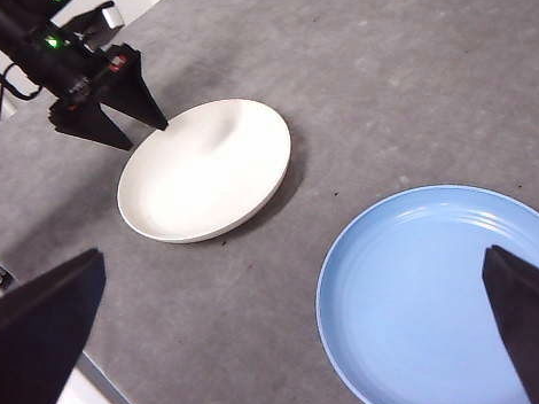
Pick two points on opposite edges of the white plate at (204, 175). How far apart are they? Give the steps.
True span ≈ 19.7 cm
Edges: (128, 223), (283, 120)
Apparent span = √((283 - 128)² + (223 - 120)²) = 186 px
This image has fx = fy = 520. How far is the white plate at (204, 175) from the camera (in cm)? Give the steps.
Distance = focal length · true span / apparent span = 520 · 19.7 / 186 = 55.1 cm
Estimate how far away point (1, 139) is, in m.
0.758
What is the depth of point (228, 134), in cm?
61.4
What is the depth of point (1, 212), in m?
0.643
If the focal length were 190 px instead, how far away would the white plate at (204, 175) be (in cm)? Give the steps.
Distance = focal length · true span / apparent span = 190 · 19.7 / 186 = 20.1 cm
